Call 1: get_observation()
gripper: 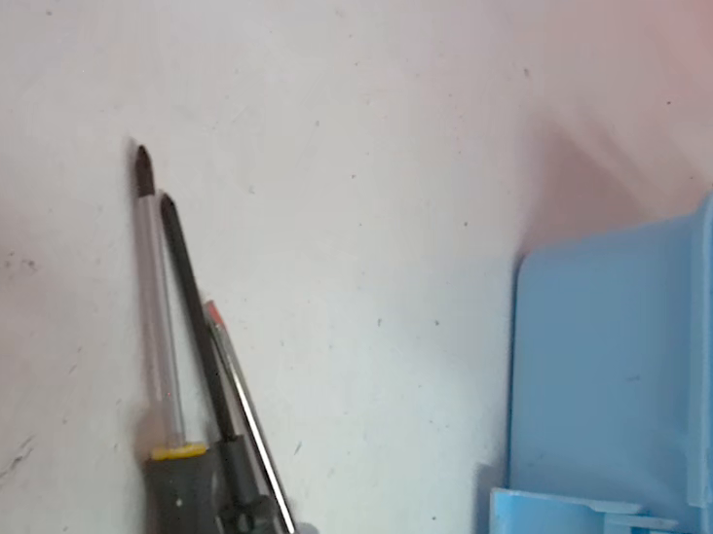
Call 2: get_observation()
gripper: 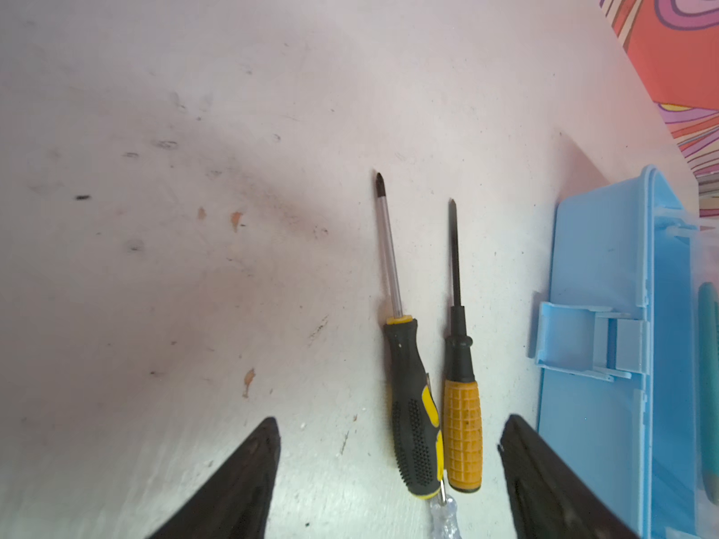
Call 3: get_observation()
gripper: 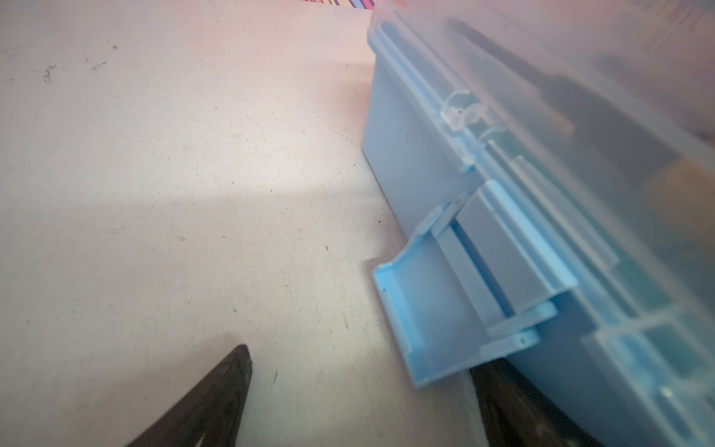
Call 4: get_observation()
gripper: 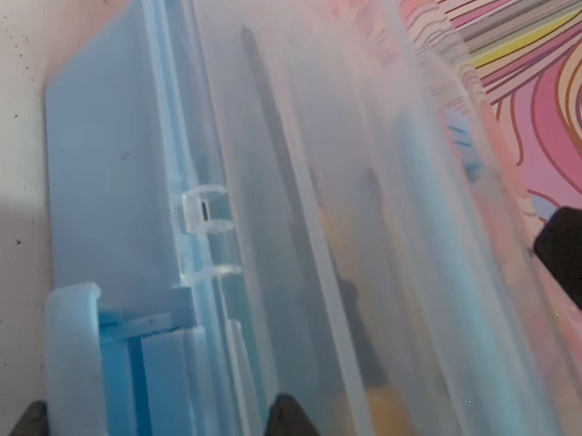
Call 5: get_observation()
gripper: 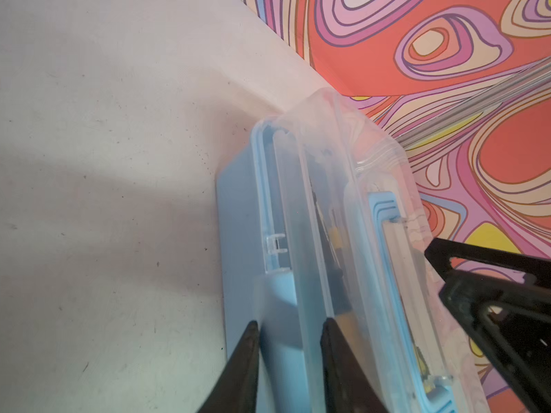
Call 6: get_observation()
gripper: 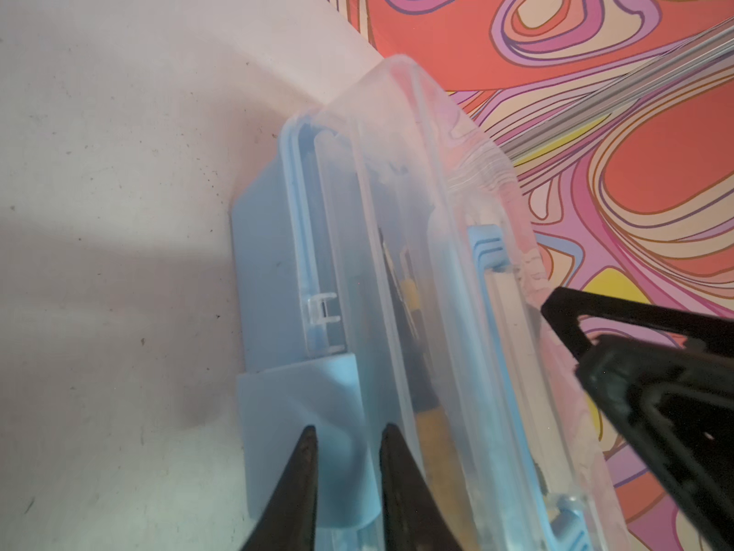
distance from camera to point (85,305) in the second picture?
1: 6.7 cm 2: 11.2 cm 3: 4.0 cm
2: 11.2 cm
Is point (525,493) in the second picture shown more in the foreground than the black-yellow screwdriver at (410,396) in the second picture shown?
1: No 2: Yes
2: Yes
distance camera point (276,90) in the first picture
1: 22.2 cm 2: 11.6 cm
1: 22.2 cm
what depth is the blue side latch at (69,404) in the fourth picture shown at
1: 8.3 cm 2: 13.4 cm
1: 8.3 cm
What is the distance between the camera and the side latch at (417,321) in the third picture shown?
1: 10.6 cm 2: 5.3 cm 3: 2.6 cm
1: 10.6 cm
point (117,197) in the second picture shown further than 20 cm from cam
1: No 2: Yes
1: No
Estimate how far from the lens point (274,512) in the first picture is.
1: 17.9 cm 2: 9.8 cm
1: 17.9 cm
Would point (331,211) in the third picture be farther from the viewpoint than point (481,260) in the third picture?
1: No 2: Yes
2: Yes
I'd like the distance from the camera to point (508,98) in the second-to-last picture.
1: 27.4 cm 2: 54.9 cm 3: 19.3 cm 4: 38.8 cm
2: 54.9 cm
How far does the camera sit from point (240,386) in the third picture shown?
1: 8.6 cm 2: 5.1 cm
1: 8.6 cm
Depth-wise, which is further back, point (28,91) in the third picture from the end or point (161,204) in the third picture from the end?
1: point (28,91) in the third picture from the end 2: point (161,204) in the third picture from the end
1: point (28,91) in the third picture from the end
